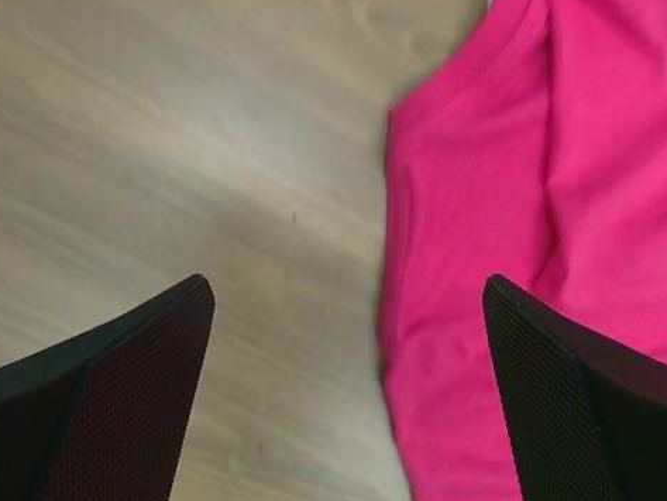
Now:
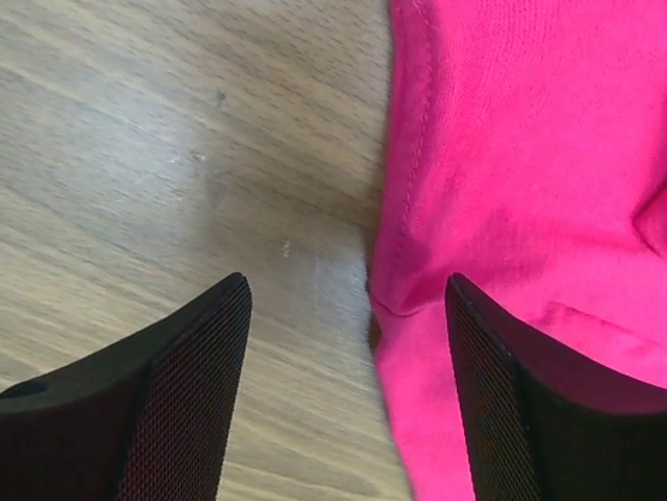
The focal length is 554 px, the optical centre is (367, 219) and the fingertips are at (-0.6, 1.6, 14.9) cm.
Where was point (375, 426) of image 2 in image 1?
[386, 442]
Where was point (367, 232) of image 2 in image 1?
[377, 296]
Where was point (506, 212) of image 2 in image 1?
[457, 283]
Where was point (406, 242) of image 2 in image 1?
[401, 299]
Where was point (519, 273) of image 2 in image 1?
[466, 320]
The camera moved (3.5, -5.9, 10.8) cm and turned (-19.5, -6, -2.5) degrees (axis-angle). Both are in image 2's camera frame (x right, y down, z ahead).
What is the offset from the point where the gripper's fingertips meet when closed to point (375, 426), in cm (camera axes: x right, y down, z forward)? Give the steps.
In image 1: (386, 442)
Lens distortion: small
With the camera's turn undone = (386, 442) rotated by (19.5, 6, 2.5) degrees = (436, 245)
Disparity in y = 245 − 426 = -181 px
Pixels from centre = 245 − 219 = 26 px
Depth = (focal length × move down − pixels from centre × move ahead) ÷ disparity = (554 × (-5.9) − 26 × 10.8) ÷ (-181) = (-3268.6 − 280.8) ÷ (-181) = -3549.4 ÷ (-181) = 19.6 cm
Right of the camera = (x − centre x) × depth ÷ focal length = (375 − 367) × 19.6 ÷ 554 = 0.3 cm
Down from the camera = (y − centre y) × depth ÷ focal length = (426 − 219) × 19.6 ÷ 554 = 7.3 cm
From the fingertips = (right, down, depth) − fingertips = (0.3, 7.3, 19.6) − (-0.6, 1.6, 14.9) = (0.9, 5.7, 4.7) cm
Would the fingertips close on that exact spot? no
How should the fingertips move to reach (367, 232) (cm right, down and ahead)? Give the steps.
In image 1: (377, 296)
Lens distortion: small
With the camera's turn undone = (377, 296) rotated by (19.5, 6, 2.5) degrees = (437, 107)
Disparity in y = 107 − 232 = -125 px
Pixels from centre = 107 − 219 = -112 px
Depth = (focal length × move down − pixels from centre × move ahead) ÷ disparity = (554 × (-5.9) − (-112) × 10.8) ÷ (-125) = (-3268.6 − (-1209.6)) ÷ (-125) = -2059 ÷ (-125) = 16.5 cm
Right of the camera = (x − centre x) × depth ÷ focal length = (367 − 367) × 16.5 ÷ 554 = 0.0 cm
Down from the camera = (y − centre y) × depth ÷ focal length = (232 − 219) × 16.5 ÷ 554 = 0.4 cm
From the fingertips = (right, down, depth) − fingertips = (0.0, 0.4, 16.5) − (-0.6, 1.6, 14.9) = (0.6, -1.2, 1.6) cm
Would the fingertips close on that exact spot? no
